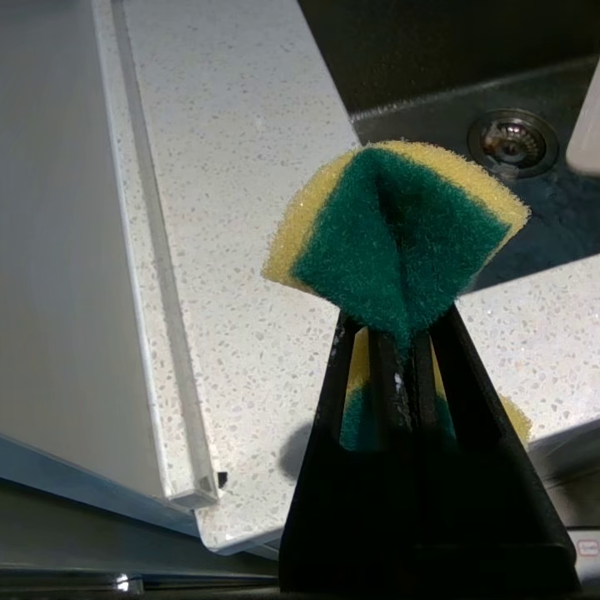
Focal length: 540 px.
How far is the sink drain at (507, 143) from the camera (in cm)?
70.4
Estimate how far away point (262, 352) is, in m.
0.335
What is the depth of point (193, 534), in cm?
30.1
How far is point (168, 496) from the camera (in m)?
0.254
